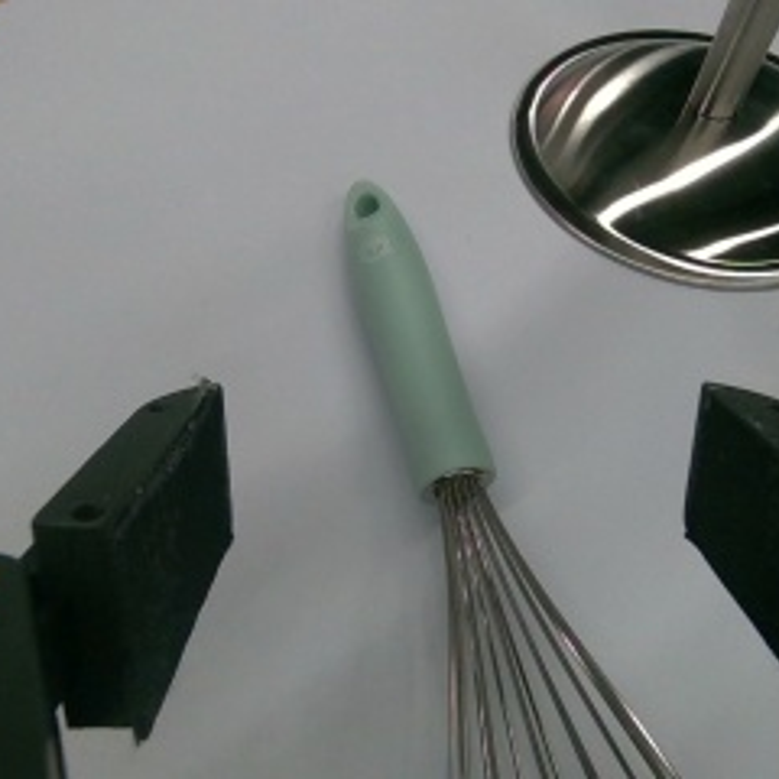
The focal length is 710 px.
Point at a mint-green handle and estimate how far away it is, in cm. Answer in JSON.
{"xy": [387, 271], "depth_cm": 22.0}
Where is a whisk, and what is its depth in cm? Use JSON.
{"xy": [540, 718], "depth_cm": 17.2}
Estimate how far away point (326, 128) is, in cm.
28.6
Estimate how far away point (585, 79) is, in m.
0.294
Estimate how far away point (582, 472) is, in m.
0.209
